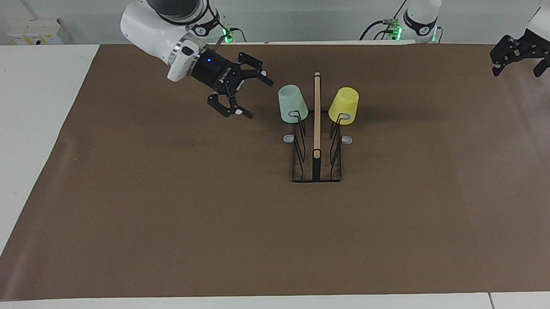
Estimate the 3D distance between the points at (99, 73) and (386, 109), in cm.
93.9
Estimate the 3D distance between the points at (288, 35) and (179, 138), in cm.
117.2
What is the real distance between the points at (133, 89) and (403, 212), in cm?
89.4
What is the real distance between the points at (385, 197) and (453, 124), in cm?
32.5
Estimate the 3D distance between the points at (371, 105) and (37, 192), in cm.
94.4
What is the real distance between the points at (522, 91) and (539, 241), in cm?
49.0
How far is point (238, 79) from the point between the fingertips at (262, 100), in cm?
7.2
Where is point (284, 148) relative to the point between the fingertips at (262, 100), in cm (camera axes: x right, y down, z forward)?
3.6, 13.0, 18.6
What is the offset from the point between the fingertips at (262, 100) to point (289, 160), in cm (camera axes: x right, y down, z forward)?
5.2, 16.1, 16.5
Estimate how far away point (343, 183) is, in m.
0.942
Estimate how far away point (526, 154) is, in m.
1.003
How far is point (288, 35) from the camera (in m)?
2.037
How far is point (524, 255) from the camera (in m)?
0.841
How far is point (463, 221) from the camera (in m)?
0.884
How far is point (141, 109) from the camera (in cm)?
106.9
